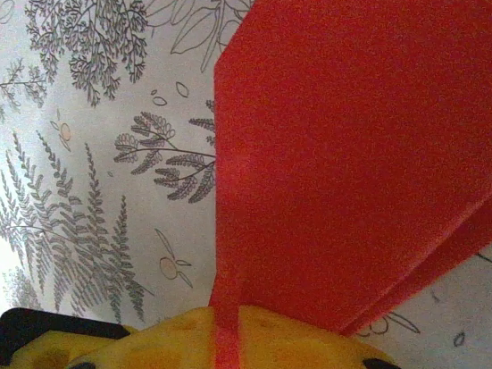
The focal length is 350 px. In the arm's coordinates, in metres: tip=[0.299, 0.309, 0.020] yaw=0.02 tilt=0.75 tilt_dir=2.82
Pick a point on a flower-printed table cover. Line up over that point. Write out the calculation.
Flower-printed table cover: pixel (75, 167)
Spot straight below the gripper: (228, 322)
Gap right in the picture: about -0.086 m
Gap up in the picture: about 0.035 m
Picture right, in the arm's axes = (cos(yaw), sin(yaw)) = (cos(0.02), sin(0.02)) = (1.000, 0.020)
Picture up, in the arm's axes = (-sin(yaw), cos(yaw)) = (-0.020, 1.000)
Move = gap right * picture right + gap up * picture up = -0.086 * (1.000, 0.020) + 0.035 * (-0.020, 1.000) = (-0.087, 0.033) m
Target = tip + move = (0.299, 0.309) + (-0.087, 0.033) = (0.212, 0.342) m
Distance to move = sqrt((-0.087)^2 + 0.033^2) = 0.093 m
Lined up to begin with (within 0.02 m)? 0.093 >= 0.02, so no
